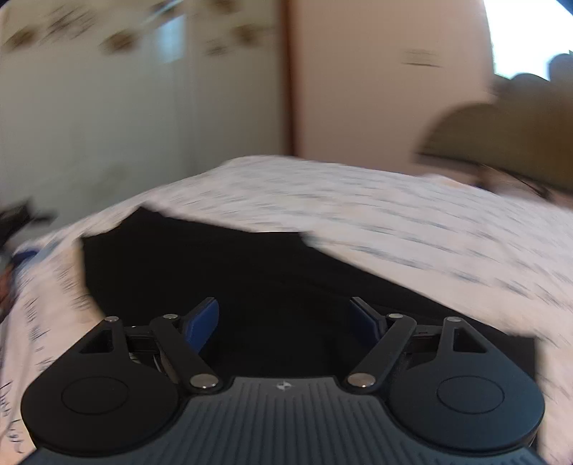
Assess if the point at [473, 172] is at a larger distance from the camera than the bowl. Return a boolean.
Not found.

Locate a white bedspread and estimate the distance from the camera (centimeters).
[412, 222], 37.9 cm

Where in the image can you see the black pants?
[251, 272]

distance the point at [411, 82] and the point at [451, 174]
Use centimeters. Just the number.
52.4

